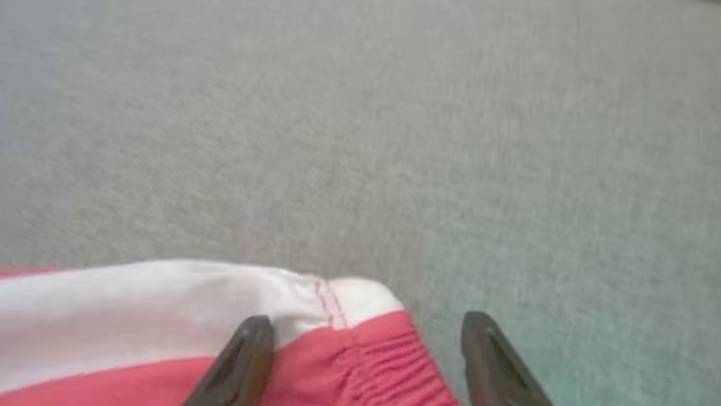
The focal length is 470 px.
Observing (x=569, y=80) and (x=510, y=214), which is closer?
(x=510, y=214)

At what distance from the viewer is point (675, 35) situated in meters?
0.206

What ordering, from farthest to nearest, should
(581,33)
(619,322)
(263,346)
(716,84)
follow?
(581,33) > (716,84) > (619,322) > (263,346)

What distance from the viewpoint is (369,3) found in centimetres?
23.4

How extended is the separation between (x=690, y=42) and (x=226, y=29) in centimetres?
19.7

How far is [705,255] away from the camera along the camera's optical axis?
0.444 ft

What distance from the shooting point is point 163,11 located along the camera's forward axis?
0.245 m

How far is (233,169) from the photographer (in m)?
0.172

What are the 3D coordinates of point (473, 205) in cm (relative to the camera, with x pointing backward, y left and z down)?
(-15.3, -3.6, 0.1)

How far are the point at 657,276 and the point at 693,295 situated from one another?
1.0 centimetres

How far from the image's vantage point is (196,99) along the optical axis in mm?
199

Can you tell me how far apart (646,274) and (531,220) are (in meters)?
0.036

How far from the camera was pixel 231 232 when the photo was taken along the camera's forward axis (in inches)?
6.10

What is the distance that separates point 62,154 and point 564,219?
18.4 cm

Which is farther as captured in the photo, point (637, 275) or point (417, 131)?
point (417, 131)

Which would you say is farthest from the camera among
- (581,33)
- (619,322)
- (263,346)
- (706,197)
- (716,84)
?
(581,33)

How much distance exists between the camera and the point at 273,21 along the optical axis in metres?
0.230

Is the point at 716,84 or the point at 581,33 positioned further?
the point at 581,33

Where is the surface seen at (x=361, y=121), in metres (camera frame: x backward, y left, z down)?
(-0.181, 0.000, -0.029)

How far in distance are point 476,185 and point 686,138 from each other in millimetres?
75

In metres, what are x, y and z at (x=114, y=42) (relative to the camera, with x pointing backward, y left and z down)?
(-0.231, 0.114, -0.073)

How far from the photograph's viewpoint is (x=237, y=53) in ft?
0.710

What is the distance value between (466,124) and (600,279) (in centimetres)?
7.2
